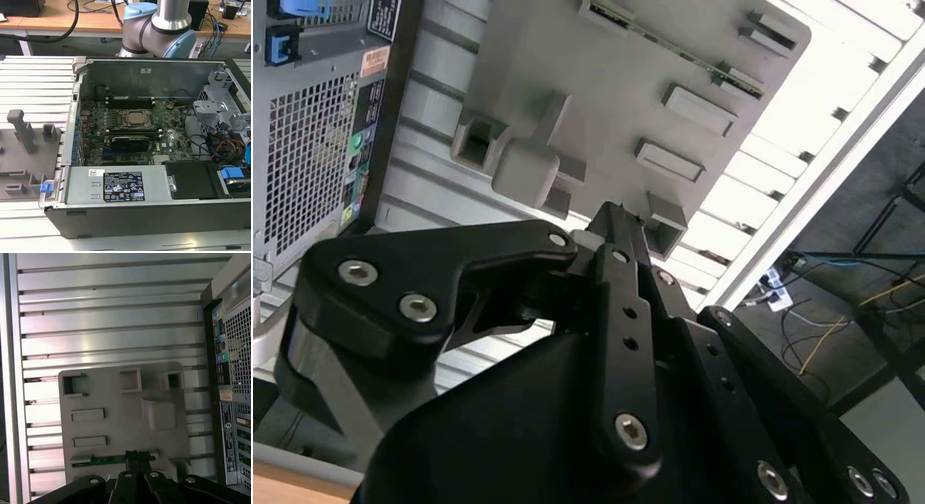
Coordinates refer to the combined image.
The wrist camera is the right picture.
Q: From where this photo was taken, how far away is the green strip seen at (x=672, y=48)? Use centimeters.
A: 30.0 centimeters
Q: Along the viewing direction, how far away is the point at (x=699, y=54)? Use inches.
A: 11.9 inches
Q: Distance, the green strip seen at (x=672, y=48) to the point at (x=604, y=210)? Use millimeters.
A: 197 millimeters
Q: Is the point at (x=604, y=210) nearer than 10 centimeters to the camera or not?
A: no
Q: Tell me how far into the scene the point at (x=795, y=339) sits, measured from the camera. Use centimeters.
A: 150.2 centimeters
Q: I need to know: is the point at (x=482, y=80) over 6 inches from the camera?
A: yes
